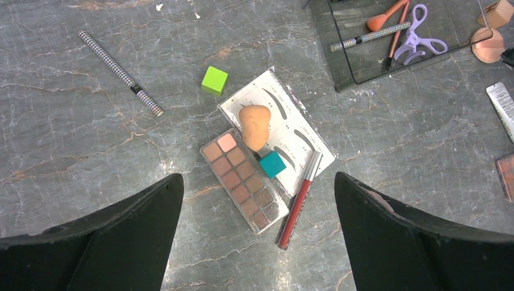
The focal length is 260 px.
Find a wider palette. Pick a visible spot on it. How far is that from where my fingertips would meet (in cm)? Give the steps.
Where the fingertips would meet: at (257, 179), depth ≈ 14.9 cm
Wider palette: at (234, 165), depth ≈ 32.7 cm
Ahead = object depth − fingertip depth = 32.7 − 14.9 = 17.8 cm
Right of the fingertips ≈ -3.1 cm
Down from the fingertips ≈ 0.5 cm
Total distance = √(ahead² + right² + down²) = √(17.8² + (-3.1)² + 0.5²) = 18.1 cm
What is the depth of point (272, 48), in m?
0.354
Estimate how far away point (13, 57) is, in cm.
29.0
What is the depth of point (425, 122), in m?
0.397
